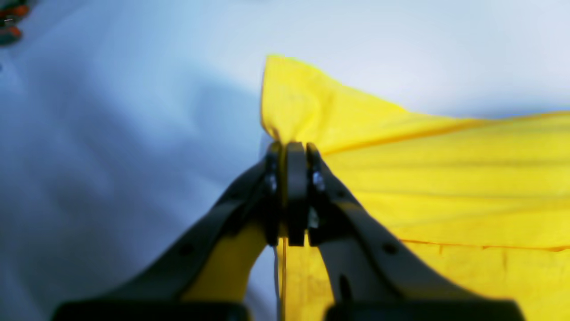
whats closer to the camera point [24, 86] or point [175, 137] Point [175, 137]
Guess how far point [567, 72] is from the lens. 16.8cm
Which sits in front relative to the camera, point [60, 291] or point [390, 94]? Point [390, 94]
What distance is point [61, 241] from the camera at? 30.5cm
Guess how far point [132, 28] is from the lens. 27.1cm
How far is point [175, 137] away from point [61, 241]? 21.8cm
